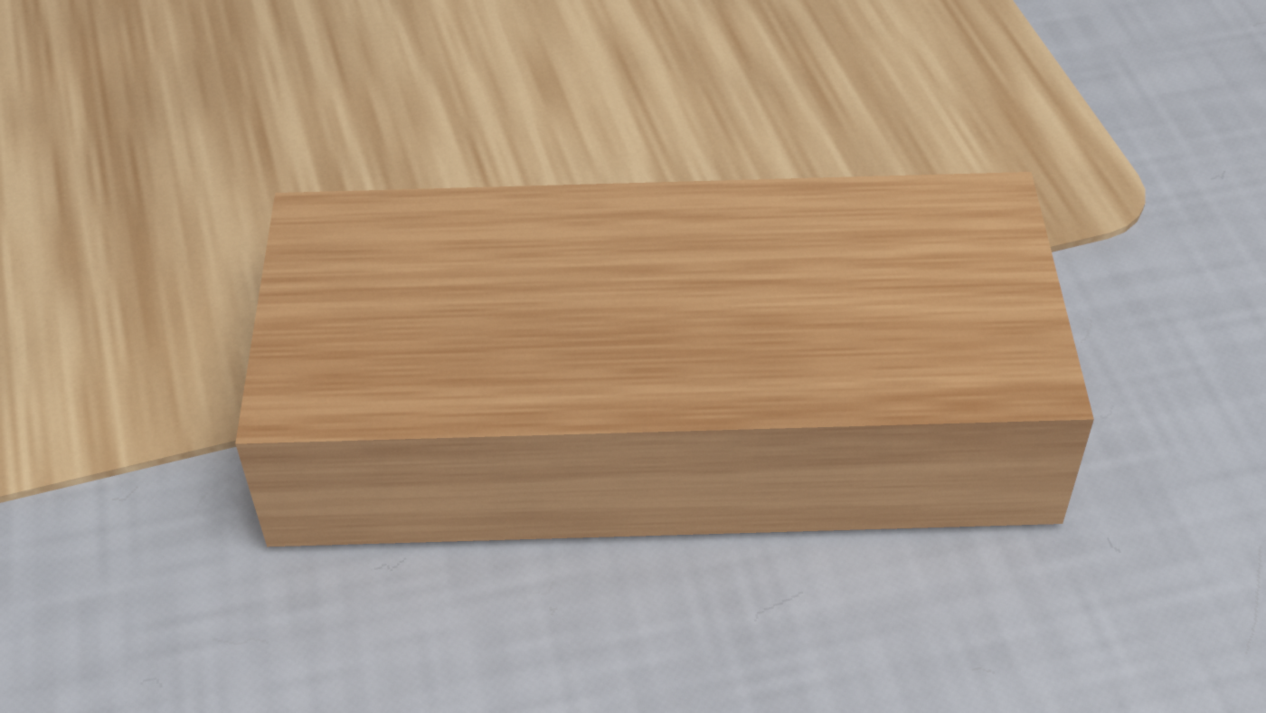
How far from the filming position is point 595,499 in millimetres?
245

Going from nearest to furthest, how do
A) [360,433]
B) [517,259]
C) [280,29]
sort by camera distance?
[360,433] → [517,259] → [280,29]

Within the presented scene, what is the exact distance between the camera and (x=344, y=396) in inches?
9.39

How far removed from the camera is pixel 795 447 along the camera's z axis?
237mm

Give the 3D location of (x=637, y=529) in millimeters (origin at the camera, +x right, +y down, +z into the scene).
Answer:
(1, 25, 251)

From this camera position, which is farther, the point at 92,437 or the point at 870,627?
the point at 92,437

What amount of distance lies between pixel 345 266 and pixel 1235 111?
16.5cm

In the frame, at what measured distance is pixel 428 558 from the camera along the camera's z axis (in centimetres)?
25.2

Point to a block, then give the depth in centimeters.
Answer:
(660, 361), 24.2 centimeters

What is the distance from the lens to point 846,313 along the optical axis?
0.811 feet

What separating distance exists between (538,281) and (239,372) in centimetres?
5.5

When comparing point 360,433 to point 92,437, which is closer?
point 360,433

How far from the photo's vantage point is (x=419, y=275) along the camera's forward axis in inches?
9.97

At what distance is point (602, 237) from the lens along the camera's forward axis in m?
0.26

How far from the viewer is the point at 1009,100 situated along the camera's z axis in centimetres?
31.3

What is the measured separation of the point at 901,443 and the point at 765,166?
8.1cm

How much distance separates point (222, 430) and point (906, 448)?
0.10m

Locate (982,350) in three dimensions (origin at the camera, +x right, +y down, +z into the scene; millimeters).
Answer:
(49, -1, 242)
